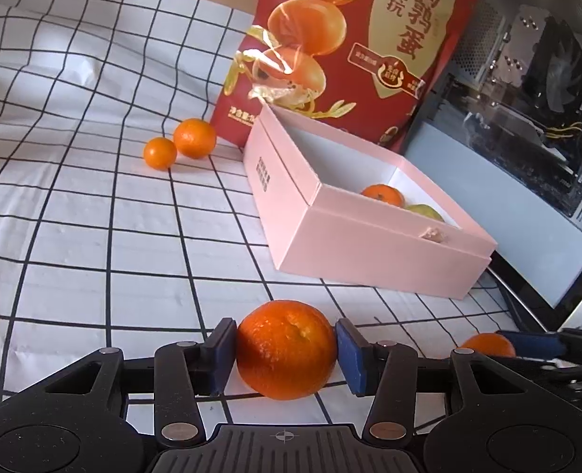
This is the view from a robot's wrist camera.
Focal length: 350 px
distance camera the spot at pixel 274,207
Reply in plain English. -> Looks like 0.258 m.
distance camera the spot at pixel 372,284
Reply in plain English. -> I'd estimate 0.266 m.
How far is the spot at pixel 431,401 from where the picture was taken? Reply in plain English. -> Approximately 0.180 m.
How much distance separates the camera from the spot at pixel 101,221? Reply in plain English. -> Estimated at 0.200 m.
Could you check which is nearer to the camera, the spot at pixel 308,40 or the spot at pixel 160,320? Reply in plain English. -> Should be the spot at pixel 160,320.
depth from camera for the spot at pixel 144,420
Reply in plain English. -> Looks like 0.113 m.
